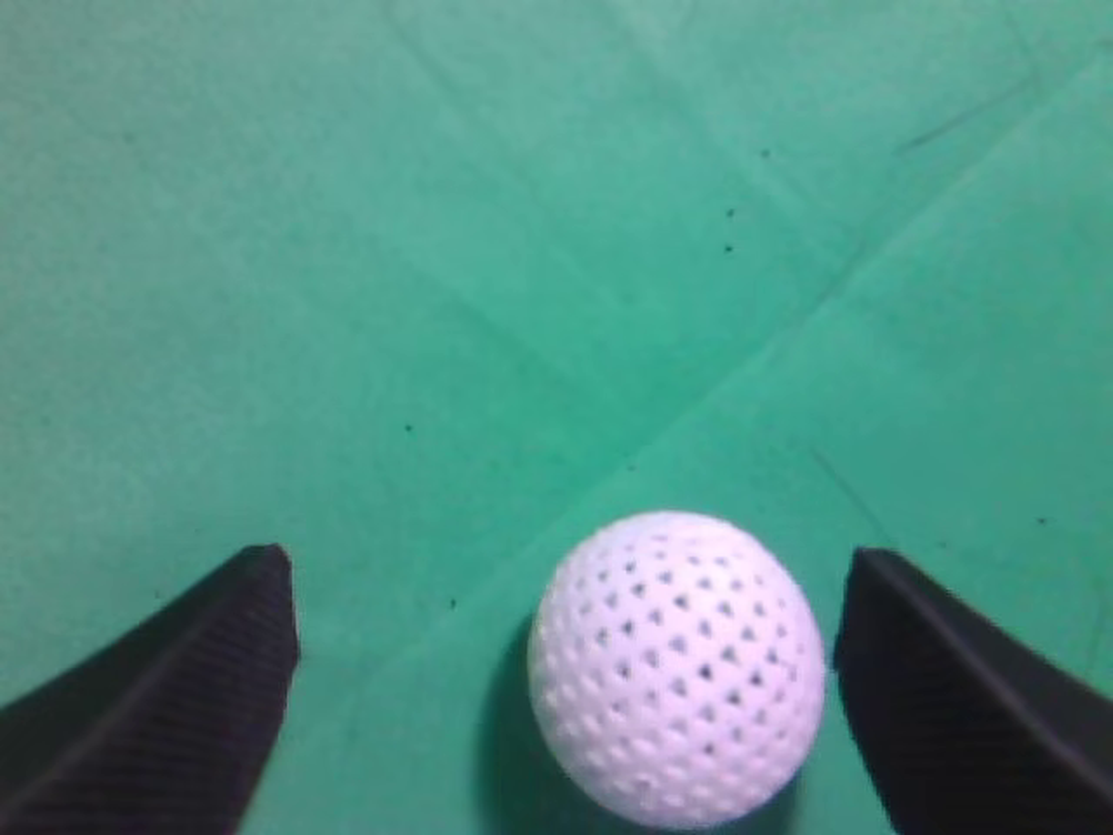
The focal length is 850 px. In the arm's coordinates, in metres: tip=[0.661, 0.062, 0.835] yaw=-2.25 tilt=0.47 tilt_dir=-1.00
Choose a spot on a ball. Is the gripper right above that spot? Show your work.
Ball: pixel (679, 670)
Where the gripper would land: (572, 614)
Gap right in the image ≈ 0.009 m
Gap up in the image ≈ -0.003 m
Image right, in the arm's axes = (cos(yaw), sin(yaw)) = (cos(-2.25), sin(-2.25)) = (-0.628, -0.778)
Image up, in the arm's axes = (-sin(yaw), cos(yaw)) = (0.778, -0.628)
Move = gap right * image right + gap up * image up = 0.009 * (-0.628, -0.778) + (-0.003) * (0.778, -0.628) = (-0.008, -0.005) m
Target = tip + move = (0.661, 0.062) + (-0.008, -0.005) = (0.653, 0.057) m
Distance to move = sqrt((-0.008)^2 + (-0.005)^2) = 0.009 m
Lined up (within 0.02 m)? 0.009 < 0.02, so yes
